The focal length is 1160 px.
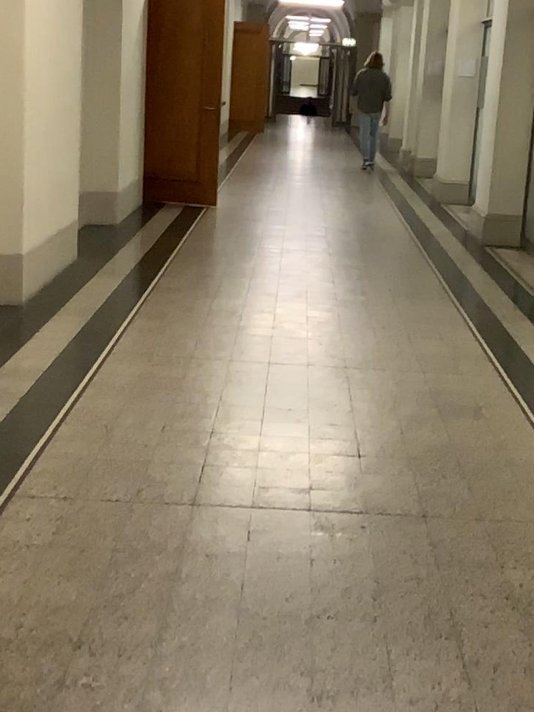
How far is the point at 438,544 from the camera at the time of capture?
3791mm

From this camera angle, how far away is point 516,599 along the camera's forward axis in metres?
3.43

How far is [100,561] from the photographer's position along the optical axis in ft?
11.7

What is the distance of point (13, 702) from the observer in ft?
9.12

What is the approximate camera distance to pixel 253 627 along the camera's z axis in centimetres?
320

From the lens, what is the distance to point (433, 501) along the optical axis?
4.16m

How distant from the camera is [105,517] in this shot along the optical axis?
3.87 meters
